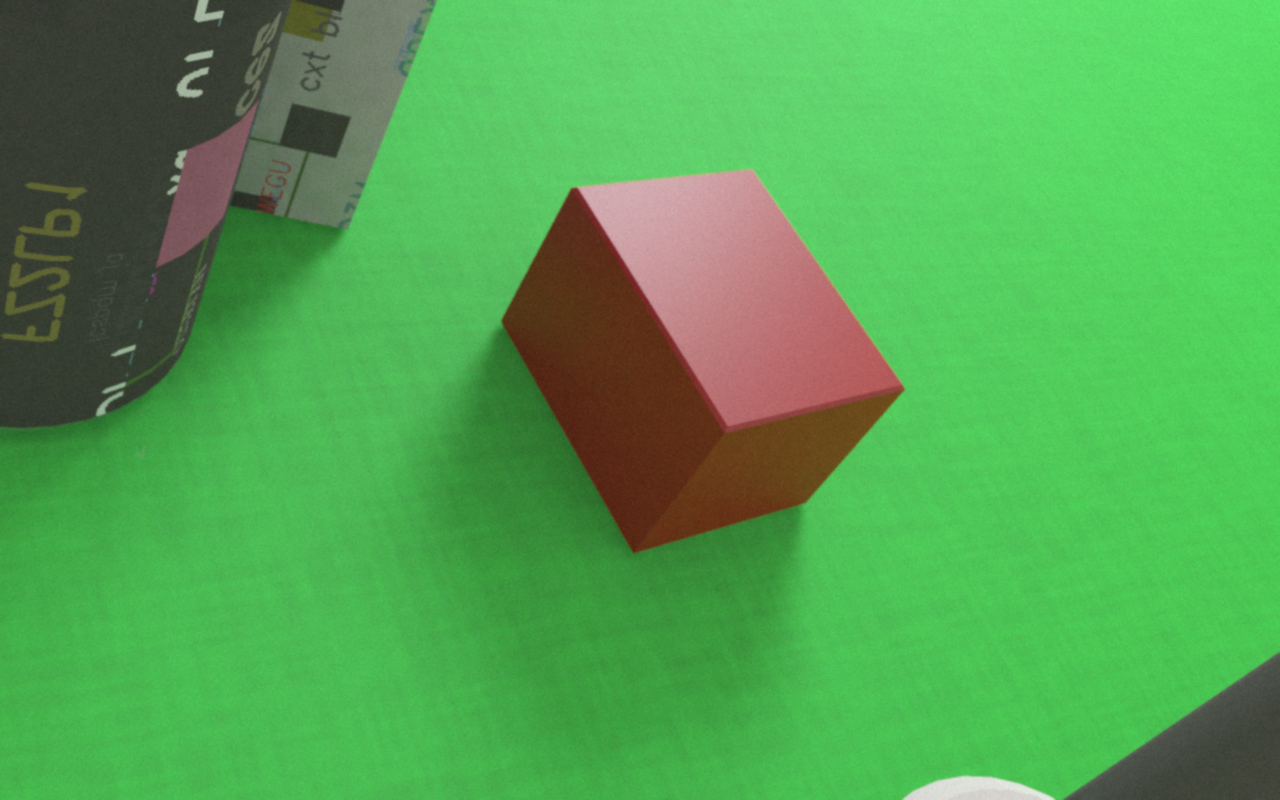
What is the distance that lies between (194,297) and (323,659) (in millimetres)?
67

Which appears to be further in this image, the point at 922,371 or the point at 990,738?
the point at 922,371

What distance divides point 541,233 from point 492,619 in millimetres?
107

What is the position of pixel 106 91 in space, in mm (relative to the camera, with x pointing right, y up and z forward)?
(-72, 42, 200)

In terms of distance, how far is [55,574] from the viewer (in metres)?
0.24

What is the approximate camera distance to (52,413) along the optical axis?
25.2cm

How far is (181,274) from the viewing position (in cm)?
24.5

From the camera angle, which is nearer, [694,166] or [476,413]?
[476,413]

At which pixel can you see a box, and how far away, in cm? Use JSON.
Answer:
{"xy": [694, 353], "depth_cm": 27.6}

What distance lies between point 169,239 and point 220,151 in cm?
1.7

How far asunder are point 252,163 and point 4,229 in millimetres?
89

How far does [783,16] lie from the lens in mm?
451

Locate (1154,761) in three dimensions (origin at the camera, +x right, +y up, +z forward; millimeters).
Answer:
(70, -49, 200)

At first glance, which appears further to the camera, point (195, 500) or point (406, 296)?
point (406, 296)

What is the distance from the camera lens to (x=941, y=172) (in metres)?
0.43

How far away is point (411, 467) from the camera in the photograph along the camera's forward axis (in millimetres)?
288

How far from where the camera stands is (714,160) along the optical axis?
15.39 inches

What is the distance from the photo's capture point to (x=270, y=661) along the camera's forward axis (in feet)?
0.82
